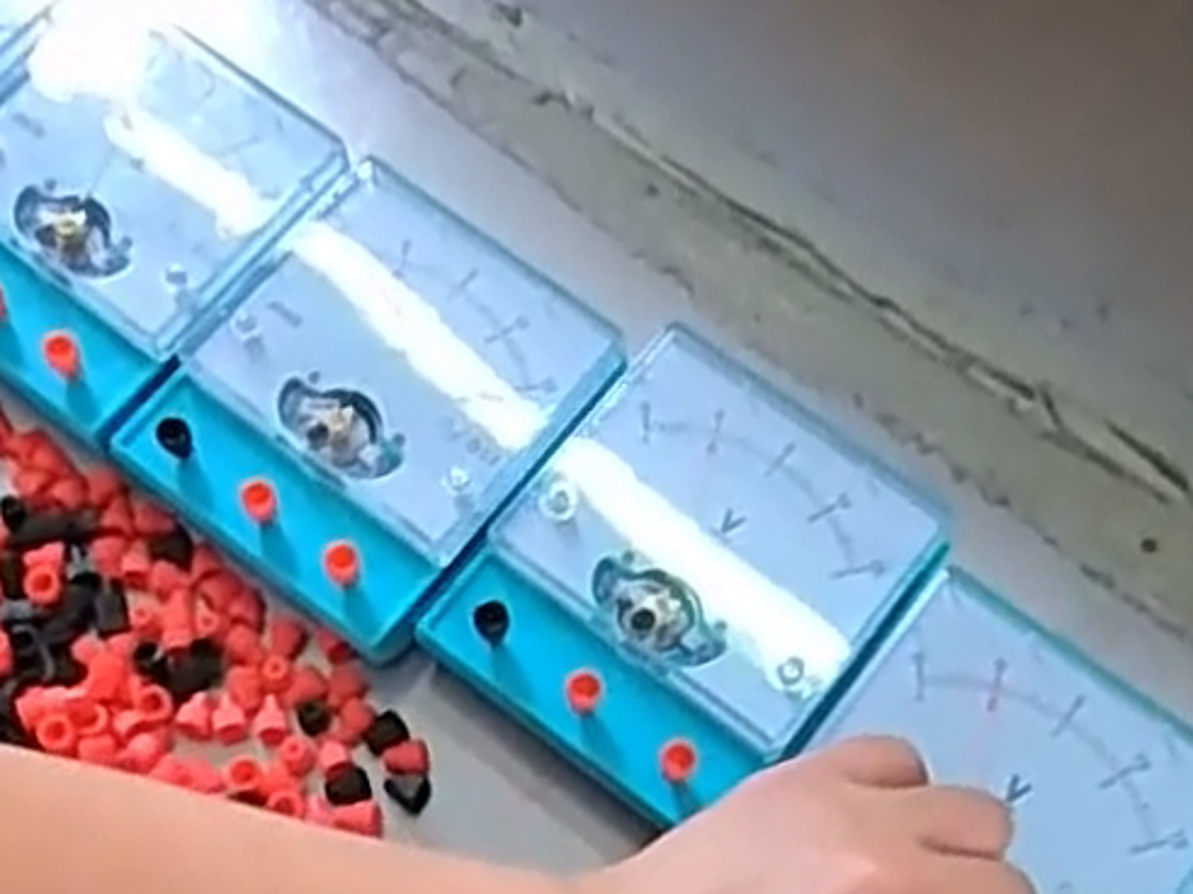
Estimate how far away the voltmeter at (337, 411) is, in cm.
48.5
